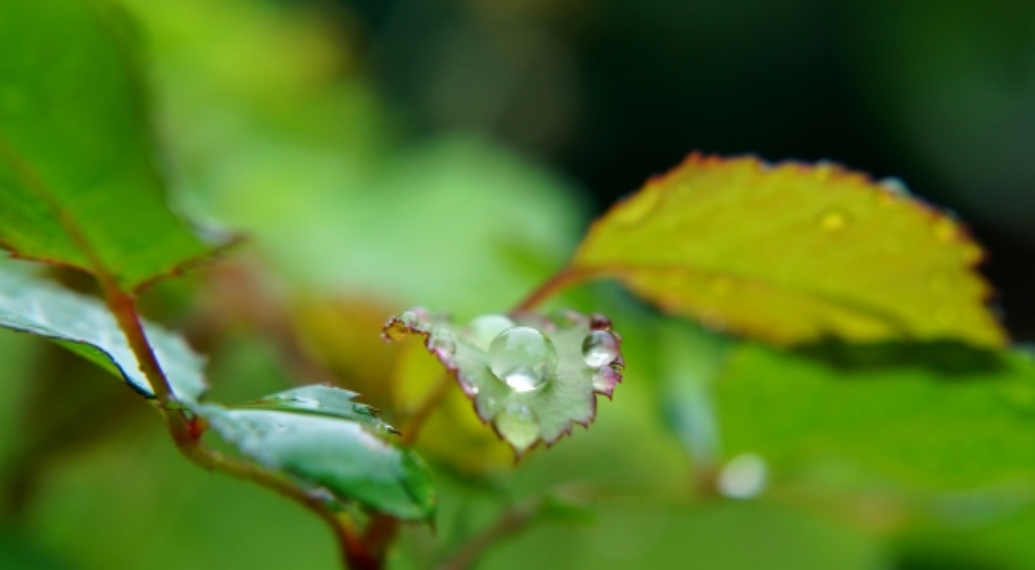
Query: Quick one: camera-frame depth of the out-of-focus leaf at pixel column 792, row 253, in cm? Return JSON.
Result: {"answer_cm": 12}
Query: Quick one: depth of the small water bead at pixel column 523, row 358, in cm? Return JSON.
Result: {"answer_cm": 9}
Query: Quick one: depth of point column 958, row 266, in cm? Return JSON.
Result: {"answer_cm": 11}
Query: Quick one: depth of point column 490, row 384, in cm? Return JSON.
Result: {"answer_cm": 9}
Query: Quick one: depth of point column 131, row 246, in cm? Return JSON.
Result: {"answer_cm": 10}
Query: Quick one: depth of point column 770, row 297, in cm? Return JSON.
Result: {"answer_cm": 12}
